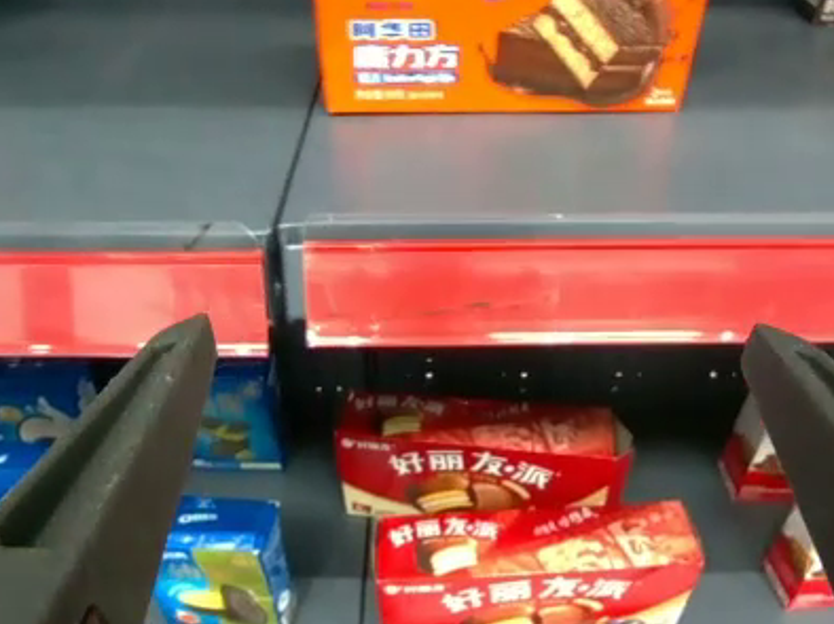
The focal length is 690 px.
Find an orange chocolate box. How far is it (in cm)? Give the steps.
Location: (515, 580)
Endpoints: (379, 588), (702, 566)
Span in the image = sqrt((702 - 379)**2 + (588 - 566)**2) = 324 px
Real span ~ 21.1 cm
Depth = focal length * real span / span in the image = 690 * 21.1 / 324 = 44.9 cm
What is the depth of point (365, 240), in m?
0.232
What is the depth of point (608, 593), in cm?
45.9
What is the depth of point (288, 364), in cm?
64.1
